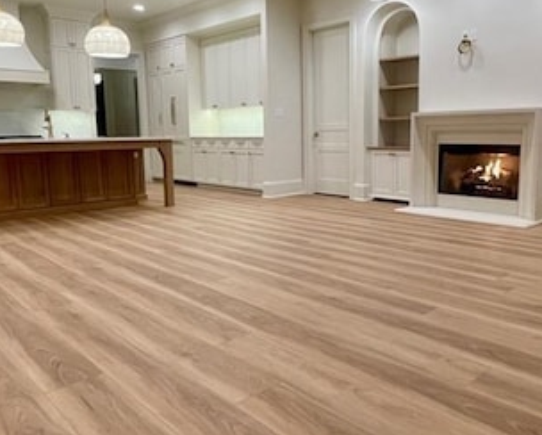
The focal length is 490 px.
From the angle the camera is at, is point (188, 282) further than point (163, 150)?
No

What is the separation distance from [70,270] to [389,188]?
13.9 feet

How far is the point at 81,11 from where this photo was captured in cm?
848

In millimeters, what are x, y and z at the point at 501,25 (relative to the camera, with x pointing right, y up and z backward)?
(2489, 2061, -4895)

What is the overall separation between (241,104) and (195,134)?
1.21m

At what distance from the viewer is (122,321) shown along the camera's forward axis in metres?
2.51

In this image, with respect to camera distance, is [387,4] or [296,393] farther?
[387,4]

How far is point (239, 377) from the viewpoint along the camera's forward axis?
75.0 inches

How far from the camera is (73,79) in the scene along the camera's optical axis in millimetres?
8541

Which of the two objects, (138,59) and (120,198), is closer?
(120,198)

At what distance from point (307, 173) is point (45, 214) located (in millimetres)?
3584

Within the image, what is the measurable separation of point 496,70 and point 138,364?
474 centimetres

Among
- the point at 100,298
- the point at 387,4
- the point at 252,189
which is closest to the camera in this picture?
the point at 100,298

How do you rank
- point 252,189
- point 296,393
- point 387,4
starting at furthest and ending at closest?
1. point 252,189
2. point 387,4
3. point 296,393

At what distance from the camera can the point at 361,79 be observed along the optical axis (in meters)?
6.38

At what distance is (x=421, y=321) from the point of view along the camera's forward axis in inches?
91.8

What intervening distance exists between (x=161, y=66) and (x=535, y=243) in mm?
7545

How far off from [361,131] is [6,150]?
4.10 meters

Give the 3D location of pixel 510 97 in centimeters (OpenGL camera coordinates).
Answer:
(259, 130, -492)

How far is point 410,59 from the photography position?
243 inches

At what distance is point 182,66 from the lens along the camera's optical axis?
8.76 m

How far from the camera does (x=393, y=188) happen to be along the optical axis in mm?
6361

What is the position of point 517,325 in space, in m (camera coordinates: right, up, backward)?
(1.19, -0.51, -2.23)
